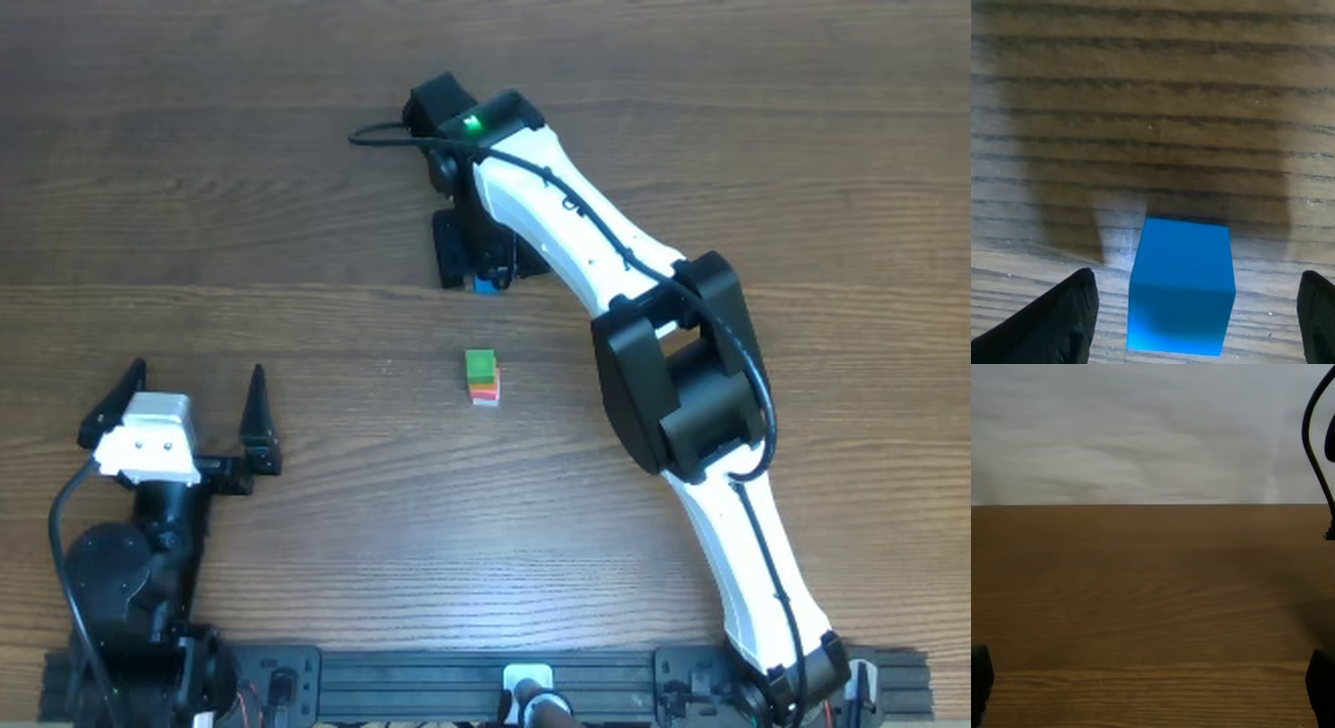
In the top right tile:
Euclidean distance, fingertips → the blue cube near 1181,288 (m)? 0.022 m.
